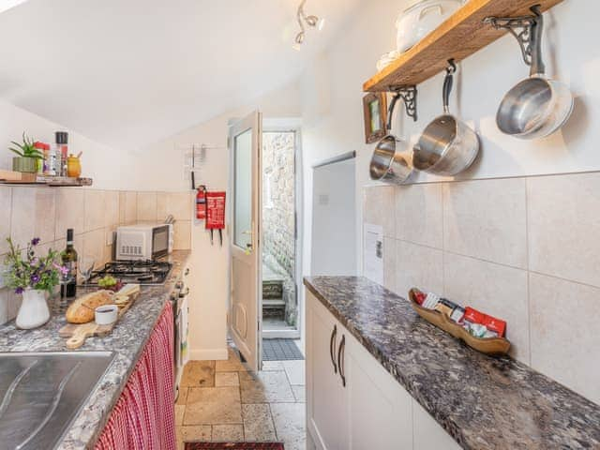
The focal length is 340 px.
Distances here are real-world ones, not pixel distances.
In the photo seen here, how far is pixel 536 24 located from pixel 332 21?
166cm

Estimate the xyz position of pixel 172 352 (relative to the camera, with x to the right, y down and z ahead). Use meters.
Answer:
(-0.65, 0.65, 1.76)

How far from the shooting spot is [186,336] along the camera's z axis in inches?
105

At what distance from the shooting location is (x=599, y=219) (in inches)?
29.8

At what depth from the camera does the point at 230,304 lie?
10.7 feet

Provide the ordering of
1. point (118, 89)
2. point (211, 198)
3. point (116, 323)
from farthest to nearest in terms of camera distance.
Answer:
1. point (211, 198)
2. point (118, 89)
3. point (116, 323)

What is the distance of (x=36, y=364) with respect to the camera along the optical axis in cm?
100

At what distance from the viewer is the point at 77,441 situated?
0.65 m

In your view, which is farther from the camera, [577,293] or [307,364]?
[307,364]

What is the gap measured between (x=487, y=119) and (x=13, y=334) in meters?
1.74

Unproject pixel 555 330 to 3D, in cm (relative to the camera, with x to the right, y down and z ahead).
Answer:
(64, 26, 86)

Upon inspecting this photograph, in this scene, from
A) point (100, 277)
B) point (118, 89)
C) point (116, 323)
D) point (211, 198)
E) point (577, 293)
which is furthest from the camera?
point (211, 198)

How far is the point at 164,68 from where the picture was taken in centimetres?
167

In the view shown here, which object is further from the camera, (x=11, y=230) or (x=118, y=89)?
(x=118, y=89)

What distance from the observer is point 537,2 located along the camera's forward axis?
83 cm

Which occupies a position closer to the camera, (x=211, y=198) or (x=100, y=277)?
(x=100, y=277)

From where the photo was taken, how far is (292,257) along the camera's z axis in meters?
3.63

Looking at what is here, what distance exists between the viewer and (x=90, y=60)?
1.29 meters

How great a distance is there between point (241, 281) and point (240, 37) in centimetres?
189

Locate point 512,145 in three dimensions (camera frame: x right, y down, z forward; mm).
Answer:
(616, -230, 999)

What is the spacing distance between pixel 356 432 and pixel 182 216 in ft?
7.59

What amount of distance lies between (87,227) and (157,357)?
3.57 ft

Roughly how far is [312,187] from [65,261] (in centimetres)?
199
